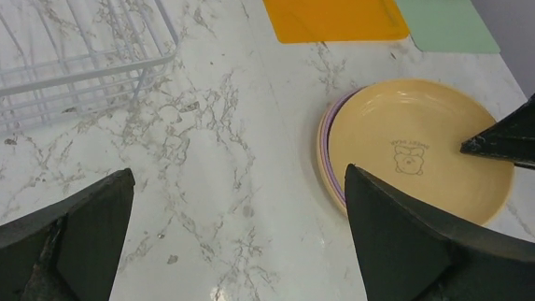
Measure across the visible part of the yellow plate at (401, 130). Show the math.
True span ≈ 20.2 cm
Edge pixels: (335, 118), (512, 169)
Apparent span = √((512 − 335)² + (169 − 118)²) = 184 px
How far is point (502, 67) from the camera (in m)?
0.677
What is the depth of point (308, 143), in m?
0.455
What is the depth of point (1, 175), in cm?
32.8
